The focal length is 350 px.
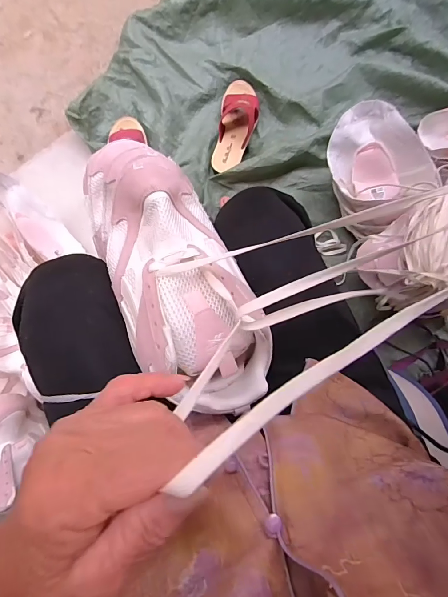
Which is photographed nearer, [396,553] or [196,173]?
[396,553]

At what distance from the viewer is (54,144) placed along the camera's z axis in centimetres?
80.7

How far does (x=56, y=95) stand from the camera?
814mm

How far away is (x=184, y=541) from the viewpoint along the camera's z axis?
229 mm

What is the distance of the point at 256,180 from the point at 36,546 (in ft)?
2.519

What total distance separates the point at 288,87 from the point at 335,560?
3.111ft

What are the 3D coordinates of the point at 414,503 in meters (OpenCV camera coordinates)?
(0.117, 0.126, 0.215)

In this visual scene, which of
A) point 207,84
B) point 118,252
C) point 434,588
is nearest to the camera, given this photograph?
point 434,588

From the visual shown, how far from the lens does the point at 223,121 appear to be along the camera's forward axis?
0.821 meters

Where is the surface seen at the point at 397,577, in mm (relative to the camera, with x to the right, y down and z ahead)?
(92, 149, 187)

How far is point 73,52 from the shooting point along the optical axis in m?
0.825

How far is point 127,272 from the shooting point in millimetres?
332

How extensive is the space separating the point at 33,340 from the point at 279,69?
0.853 metres

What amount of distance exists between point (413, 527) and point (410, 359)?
0.662 m

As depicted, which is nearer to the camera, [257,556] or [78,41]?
[257,556]

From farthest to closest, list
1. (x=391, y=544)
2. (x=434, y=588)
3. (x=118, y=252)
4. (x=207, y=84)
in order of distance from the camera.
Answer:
(x=207, y=84) > (x=118, y=252) > (x=391, y=544) > (x=434, y=588)

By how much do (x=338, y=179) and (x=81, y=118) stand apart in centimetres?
56.0

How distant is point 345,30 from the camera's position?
849 mm

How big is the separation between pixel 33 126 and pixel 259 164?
0.533 m

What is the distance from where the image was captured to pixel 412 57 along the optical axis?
2.757ft

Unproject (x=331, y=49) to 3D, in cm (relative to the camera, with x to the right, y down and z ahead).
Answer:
(26.4, -61.2, 85.7)

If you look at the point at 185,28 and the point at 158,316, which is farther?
the point at 185,28

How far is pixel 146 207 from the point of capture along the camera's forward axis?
0.324 metres
